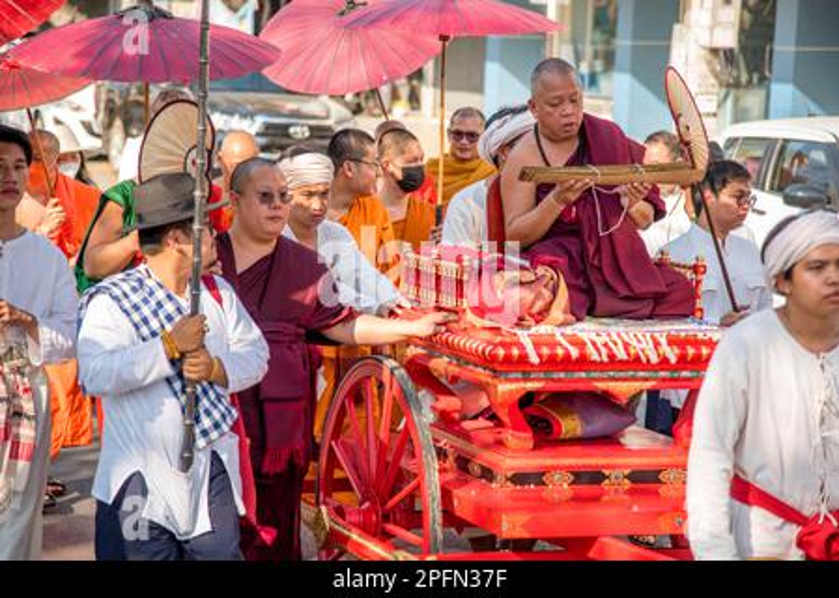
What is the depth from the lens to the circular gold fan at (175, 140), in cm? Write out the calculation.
Edges: (178, 98), (177, 171)
Real size across the view ≈ 27.6 cm
Size in pixels = √((178 - 177)² + (171 - 98)²) = 73 px
Focal length ≈ 2780 px
Depth = focal length × real size / size in pixels = 2780 × 27.6 / 73 = 1051.1 cm
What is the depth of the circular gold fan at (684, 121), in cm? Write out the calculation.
Edges: (668, 65), (705, 173)
Real size across the view ≈ 41.3 cm
Size in pixels = √((705 - 668)² + (173 - 65)²) = 114 px
Depth = focal length × real size / size in pixels = 2780 × 41.3 / 114 = 1007.1 cm
